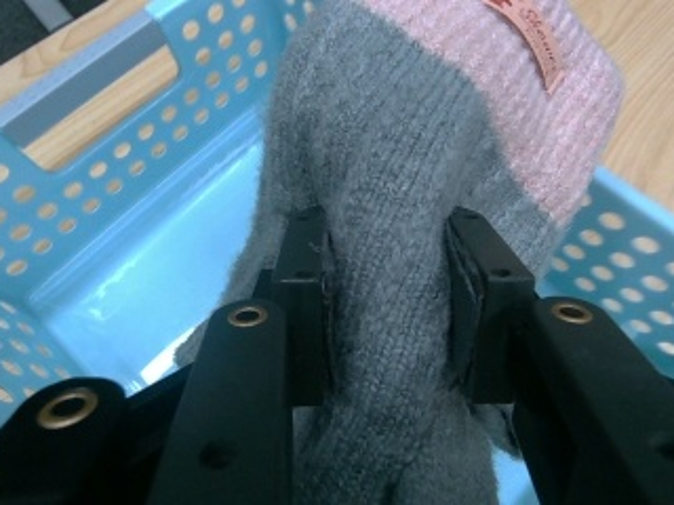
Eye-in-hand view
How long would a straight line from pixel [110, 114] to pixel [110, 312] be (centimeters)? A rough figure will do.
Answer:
About 12 cm.
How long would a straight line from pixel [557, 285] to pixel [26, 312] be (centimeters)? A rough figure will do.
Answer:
About 27 cm.
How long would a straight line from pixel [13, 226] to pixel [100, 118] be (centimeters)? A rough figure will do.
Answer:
About 10 cm.
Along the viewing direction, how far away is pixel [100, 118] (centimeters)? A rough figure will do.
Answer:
About 28 cm.
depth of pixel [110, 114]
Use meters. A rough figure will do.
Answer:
About 0.28 m.
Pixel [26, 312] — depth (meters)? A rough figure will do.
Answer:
About 0.23 m.
